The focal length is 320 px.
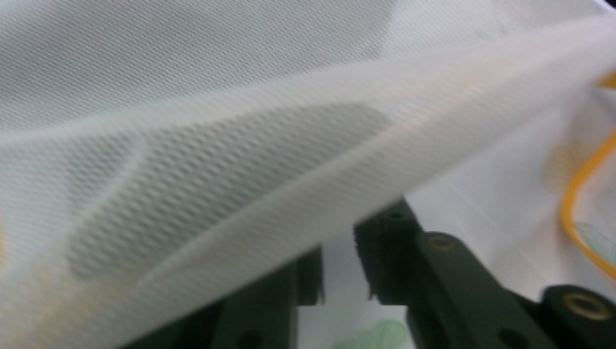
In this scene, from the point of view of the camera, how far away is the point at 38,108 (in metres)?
0.095

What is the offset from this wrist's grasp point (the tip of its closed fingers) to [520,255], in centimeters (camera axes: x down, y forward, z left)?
(2.8, 2.5, -8.5)

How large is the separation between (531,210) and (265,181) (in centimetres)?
14.4

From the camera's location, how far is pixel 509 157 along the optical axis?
0.160 m

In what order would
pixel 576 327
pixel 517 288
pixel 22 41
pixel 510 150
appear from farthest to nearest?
pixel 510 150 → pixel 517 288 → pixel 22 41 → pixel 576 327

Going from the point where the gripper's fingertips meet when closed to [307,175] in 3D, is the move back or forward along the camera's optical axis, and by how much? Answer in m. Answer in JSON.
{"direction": "back", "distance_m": 0.047}

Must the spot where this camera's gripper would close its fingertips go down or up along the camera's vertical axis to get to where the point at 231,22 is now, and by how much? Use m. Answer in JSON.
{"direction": "up", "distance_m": 0.074}

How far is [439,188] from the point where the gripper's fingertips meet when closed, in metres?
0.056

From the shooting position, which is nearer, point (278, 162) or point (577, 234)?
point (278, 162)

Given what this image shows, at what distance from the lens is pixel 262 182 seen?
66mm

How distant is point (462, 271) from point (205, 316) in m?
0.052

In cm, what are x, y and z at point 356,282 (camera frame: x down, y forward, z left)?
(3.9, 11.4, -1.8)

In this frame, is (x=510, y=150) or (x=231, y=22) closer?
(x=231, y=22)

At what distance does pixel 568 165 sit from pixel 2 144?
0.784ft

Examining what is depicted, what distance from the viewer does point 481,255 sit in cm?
13.3

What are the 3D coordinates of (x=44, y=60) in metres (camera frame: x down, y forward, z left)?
(-0.036, 0.097, 0.082)

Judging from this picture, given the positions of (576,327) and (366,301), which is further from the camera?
(366,301)

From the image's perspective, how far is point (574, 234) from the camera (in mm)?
151

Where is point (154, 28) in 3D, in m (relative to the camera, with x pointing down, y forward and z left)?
(-0.055, 0.117, 0.058)

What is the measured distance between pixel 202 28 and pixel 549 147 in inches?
7.30

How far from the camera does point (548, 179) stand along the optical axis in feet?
0.528

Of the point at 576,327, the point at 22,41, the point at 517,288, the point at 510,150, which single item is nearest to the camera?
the point at 576,327

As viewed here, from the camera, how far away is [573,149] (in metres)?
0.175

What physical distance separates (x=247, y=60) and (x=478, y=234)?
0.124m

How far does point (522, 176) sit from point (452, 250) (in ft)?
0.380

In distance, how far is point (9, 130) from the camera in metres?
0.090

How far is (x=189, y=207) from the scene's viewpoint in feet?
0.209
